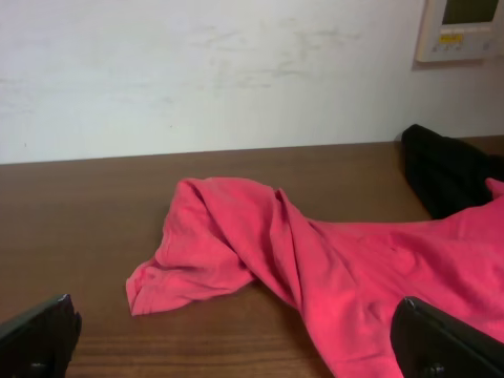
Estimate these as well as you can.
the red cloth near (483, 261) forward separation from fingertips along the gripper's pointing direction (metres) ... 0.178
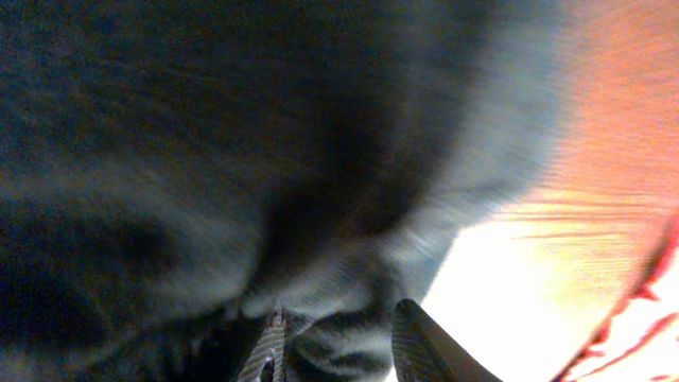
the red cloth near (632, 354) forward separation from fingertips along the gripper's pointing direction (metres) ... 0.129
